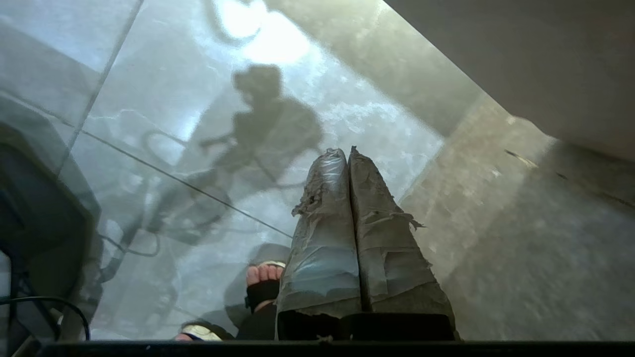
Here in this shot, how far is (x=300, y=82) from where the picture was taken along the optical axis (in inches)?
20.03

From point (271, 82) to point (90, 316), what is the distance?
57.6 centimetres

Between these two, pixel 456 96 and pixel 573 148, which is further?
pixel 456 96

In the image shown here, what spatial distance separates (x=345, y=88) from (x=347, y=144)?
9.6 cm

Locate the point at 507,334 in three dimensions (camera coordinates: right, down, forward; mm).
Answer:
(208, 171, 343)

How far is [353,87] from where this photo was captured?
52.7 cm

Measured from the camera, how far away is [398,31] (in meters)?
0.51

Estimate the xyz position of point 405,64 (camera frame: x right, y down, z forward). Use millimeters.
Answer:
(146, -191, 529)

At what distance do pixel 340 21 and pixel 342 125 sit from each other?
162 mm

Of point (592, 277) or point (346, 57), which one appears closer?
point (592, 277)

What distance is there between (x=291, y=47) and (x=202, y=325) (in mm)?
570

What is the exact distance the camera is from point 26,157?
1.558 feet

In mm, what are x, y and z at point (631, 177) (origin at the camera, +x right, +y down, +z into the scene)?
(311, -1, 310)

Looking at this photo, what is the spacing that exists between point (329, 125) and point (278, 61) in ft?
0.43

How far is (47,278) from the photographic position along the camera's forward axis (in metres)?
0.44

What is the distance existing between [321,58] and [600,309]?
45.5cm

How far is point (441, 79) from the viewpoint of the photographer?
0.55m

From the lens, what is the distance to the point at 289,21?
47.5 cm

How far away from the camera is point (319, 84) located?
516 millimetres

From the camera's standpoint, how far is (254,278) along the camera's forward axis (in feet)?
1.97

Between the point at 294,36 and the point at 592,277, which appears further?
the point at 294,36
